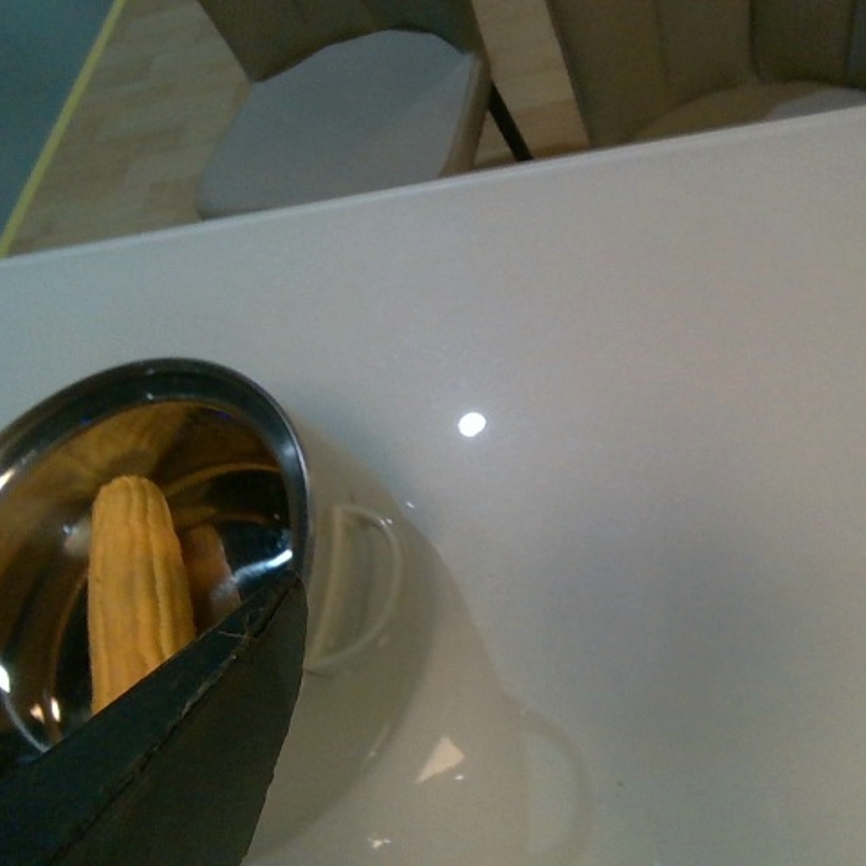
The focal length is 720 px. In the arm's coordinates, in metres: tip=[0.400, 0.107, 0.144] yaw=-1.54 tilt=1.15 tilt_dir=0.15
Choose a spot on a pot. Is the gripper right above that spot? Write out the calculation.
Pot: pixel (293, 473)
Where the gripper would land: (713, 843)
Gap right in the image ~ -0.160 m
Gap up in the image ~ 0.132 m
Image right, in the arm's axes = (cos(yaw), sin(yaw)) = (cos(-1.54), sin(-1.54)) = (0.031, -1.000)
Image up, in the arm's axes = (-sin(yaw), cos(yaw)) = (1.000, 0.031)
Move = gap right * image right + gap up * image up = -0.160 * (0.031, -1.000) + 0.132 * (1.000, 0.031) = (0.127, 0.164) m
New position = tip + move = (0.400, 0.107) + (0.127, 0.164) = (0.527, 0.271) m
Distance to move = sqrt(0.127**2 + 0.164**2) = 0.207 m
Lined up (within 0.02 m)? 0.207 >= 0.02, so no
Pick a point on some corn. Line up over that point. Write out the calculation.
Corn: pixel (136, 594)
Where the gripper would land: (713, 843)
Gap right in the image ~ -0.271 m
Gap up in the image ~ 0.103 m
Image right, in the arm's axes = (cos(yaw), sin(yaw)) = (cos(-1.54), sin(-1.54)) = (0.031, -1.000)
Image up, in the arm's axes = (-sin(yaw), cos(yaw)) = (1.000, 0.031)
Move = gap right * image right + gap up * image up = -0.271 * (0.031, -1.000) + 0.103 * (1.000, 0.031) = (0.095, 0.274) m
New position = tip + move = (0.400, 0.107) + (0.095, 0.274) = (0.495, 0.381) m
Distance to move = sqrt(0.095**2 + 0.274**2) = 0.290 m
Lined up to begin with (within 0.02 m)? 0.290 >= 0.02, so no
